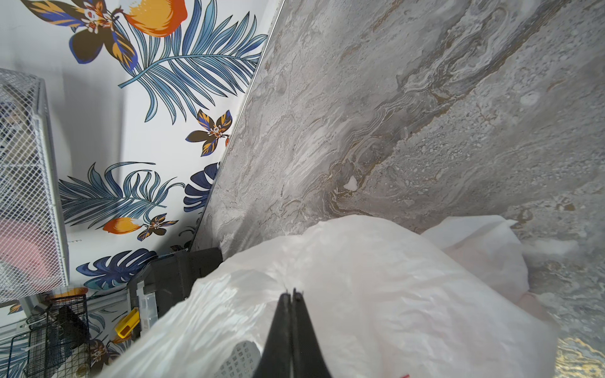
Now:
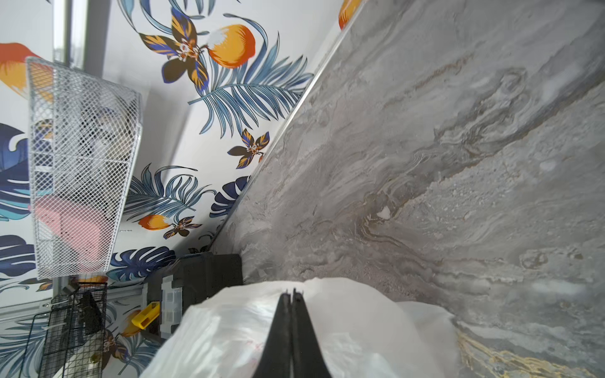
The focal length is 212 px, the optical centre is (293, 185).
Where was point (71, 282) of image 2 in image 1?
[44, 299]
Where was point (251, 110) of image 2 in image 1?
[201, 87]
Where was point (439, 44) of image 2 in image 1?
out of view
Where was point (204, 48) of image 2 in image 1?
[118, 13]
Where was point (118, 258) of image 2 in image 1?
[92, 267]
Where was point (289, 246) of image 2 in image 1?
[262, 232]
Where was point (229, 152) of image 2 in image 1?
[187, 139]
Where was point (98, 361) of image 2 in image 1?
[84, 374]
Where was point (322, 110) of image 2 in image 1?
[278, 76]
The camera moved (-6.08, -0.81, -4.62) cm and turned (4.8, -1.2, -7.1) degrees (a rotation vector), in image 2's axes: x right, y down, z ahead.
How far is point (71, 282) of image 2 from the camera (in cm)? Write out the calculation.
Same point in image 1: (44, 299)
Lens distortion: small, but non-square pixels can throw off triangulation
Depth ≈ 61.4 cm
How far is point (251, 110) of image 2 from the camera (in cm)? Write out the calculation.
Same point in image 1: (201, 87)
Lens distortion: small, but non-square pixels can throw off triangulation
Depth ≈ 51.1 cm
